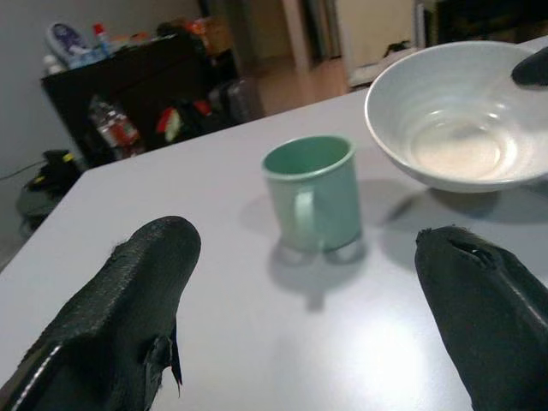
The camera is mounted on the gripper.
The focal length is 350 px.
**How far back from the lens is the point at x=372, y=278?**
0.271 m, roughly.

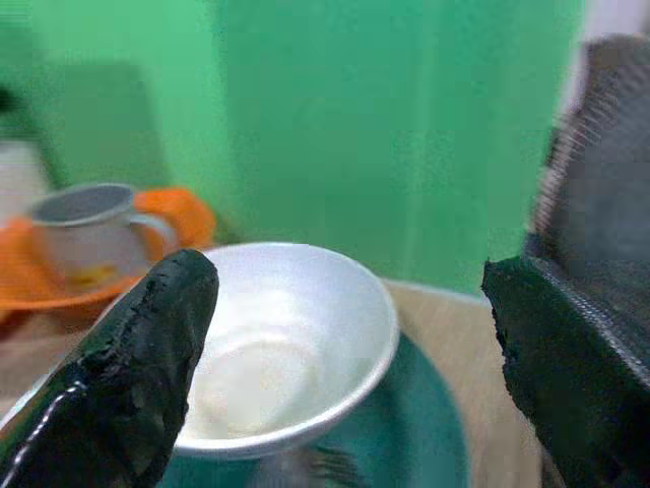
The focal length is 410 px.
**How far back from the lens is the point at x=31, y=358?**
0.305 m, roughly.

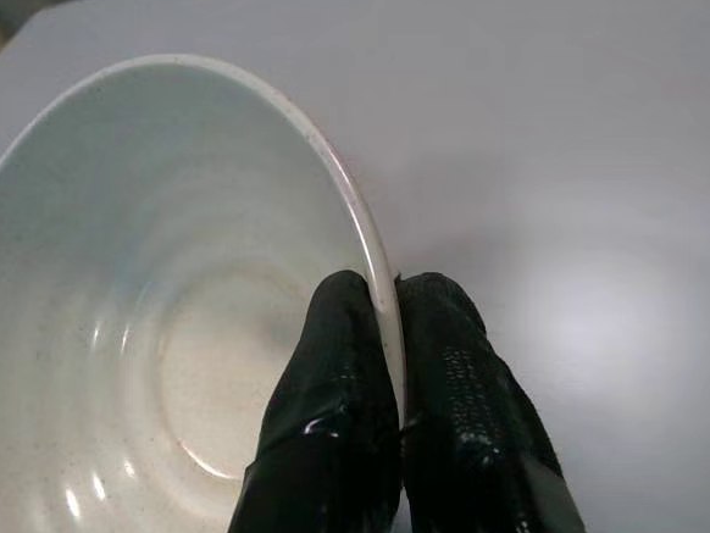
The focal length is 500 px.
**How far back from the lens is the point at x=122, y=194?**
0.148 m, roughly.

